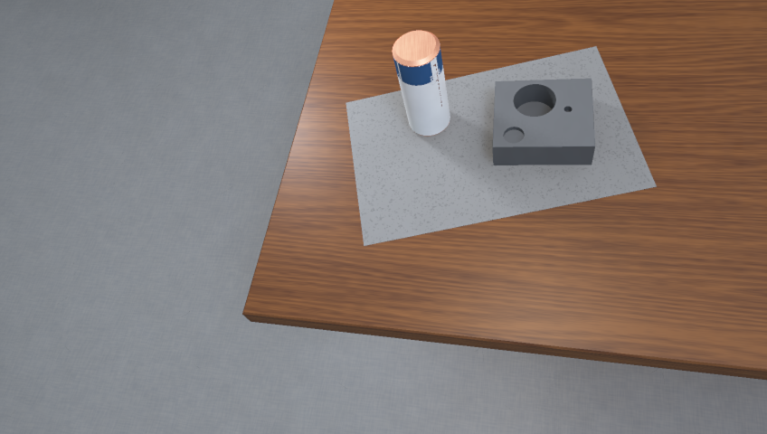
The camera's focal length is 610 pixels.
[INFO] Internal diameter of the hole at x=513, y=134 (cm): 2.3 centimetres
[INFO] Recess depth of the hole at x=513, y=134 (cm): 0.6 centimetres
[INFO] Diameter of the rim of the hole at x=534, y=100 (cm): 4.9 centimetres
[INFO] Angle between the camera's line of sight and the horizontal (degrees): 59 deg
